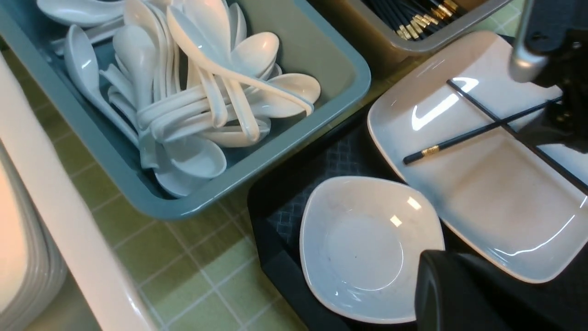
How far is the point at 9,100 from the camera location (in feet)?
0.79

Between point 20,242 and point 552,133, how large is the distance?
40.7 cm

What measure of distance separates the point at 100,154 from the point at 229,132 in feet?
0.37

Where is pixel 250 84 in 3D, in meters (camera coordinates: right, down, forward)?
(-0.040, -0.077, 0.372)

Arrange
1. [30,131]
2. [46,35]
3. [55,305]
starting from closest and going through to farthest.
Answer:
[30,131], [55,305], [46,35]

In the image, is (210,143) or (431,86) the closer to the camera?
(210,143)

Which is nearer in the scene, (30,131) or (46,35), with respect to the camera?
(30,131)

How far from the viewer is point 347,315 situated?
0.33 meters

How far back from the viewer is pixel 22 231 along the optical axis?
263 mm

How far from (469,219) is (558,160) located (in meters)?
0.14

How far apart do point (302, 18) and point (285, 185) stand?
0.16 m

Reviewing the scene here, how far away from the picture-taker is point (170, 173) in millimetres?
363

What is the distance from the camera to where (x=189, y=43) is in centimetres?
37.0

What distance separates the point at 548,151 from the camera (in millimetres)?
456

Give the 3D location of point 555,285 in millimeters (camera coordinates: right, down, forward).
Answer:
(244, 108, 392)

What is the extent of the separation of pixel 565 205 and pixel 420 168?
15.7 centimetres

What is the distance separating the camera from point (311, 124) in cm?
32.5

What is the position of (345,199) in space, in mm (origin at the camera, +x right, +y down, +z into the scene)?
(46, 26, 380)

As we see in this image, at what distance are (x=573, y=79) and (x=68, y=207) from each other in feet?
1.14

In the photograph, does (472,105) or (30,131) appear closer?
(30,131)

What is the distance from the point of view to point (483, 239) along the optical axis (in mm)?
400

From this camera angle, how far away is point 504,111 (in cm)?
46.9

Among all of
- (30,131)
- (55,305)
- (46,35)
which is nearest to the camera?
(30,131)
